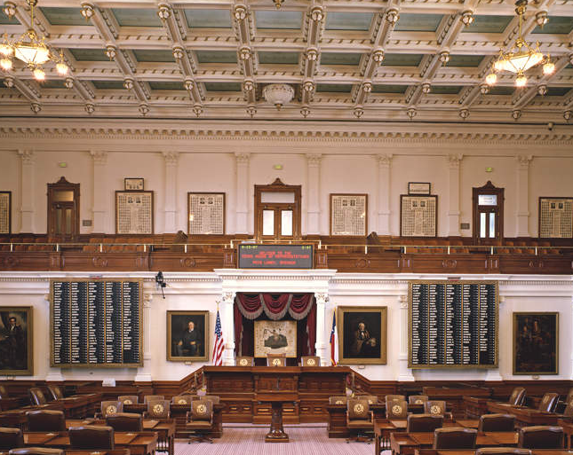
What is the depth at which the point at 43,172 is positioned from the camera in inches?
727

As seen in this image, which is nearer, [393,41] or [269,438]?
[269,438]

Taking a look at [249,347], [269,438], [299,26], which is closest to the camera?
[269,438]

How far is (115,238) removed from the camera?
1800 cm

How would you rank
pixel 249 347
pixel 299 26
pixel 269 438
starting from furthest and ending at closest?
1. pixel 249 347
2. pixel 299 26
3. pixel 269 438

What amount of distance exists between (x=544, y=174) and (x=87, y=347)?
51.4ft

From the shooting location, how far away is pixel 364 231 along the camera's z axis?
60.2 ft

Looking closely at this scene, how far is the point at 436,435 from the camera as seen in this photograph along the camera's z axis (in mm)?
6480

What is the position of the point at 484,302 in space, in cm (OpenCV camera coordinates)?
(555, 212, 1508)

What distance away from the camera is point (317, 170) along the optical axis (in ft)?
60.6

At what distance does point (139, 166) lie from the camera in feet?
60.8

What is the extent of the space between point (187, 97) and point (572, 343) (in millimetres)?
13769

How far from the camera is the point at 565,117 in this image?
1743cm

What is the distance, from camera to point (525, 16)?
476 inches

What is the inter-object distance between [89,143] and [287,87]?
7.16 metres

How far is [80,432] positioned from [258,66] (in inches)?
461

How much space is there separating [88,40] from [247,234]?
297 inches

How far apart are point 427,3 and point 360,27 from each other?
2044mm

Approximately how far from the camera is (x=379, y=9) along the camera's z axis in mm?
11794

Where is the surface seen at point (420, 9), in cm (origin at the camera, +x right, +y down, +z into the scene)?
(291, -473, 1181)

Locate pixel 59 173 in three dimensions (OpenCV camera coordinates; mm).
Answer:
(-7575, -1809, 18452)

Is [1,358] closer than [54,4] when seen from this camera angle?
No
